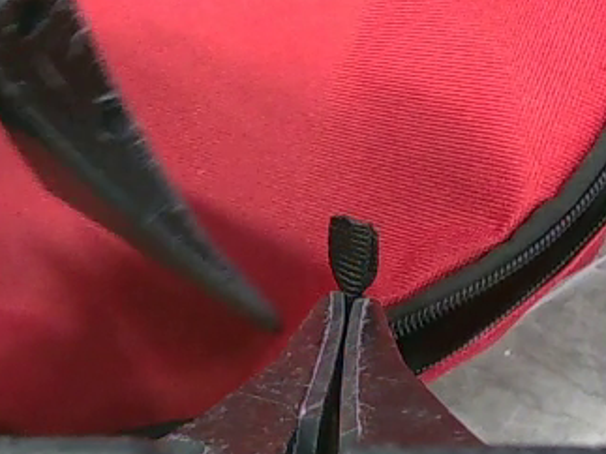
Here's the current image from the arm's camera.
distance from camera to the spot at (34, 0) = 13 cm.
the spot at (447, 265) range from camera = 19 cm.
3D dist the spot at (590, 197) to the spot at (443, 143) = 4 cm.
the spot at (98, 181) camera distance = 16 cm.
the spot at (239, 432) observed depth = 8 cm.
